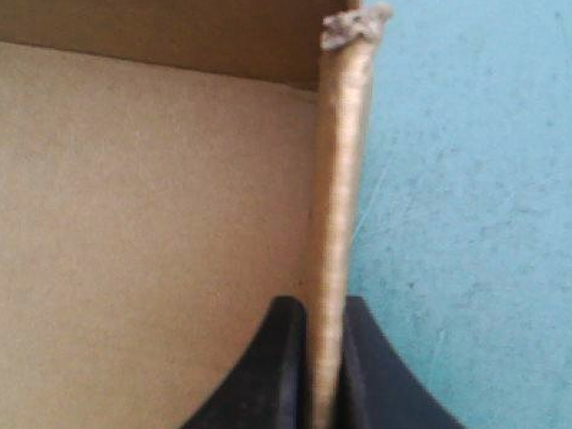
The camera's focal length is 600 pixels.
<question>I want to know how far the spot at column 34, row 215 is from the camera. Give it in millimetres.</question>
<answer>Roughly 186 mm from the viewpoint.</answer>
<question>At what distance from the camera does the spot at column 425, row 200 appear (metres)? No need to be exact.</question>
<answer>The spot at column 425, row 200 sits about 0.19 m away.</answer>
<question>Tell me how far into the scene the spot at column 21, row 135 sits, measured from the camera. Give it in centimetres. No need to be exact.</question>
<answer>I'd say 19 cm.</answer>
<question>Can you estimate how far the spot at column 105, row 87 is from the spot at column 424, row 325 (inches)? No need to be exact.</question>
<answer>approx 5 in</answer>
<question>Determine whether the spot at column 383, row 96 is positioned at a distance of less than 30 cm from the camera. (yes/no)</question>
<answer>Yes.</answer>
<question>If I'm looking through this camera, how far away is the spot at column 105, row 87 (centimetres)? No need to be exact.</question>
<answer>Roughly 19 cm.</answer>
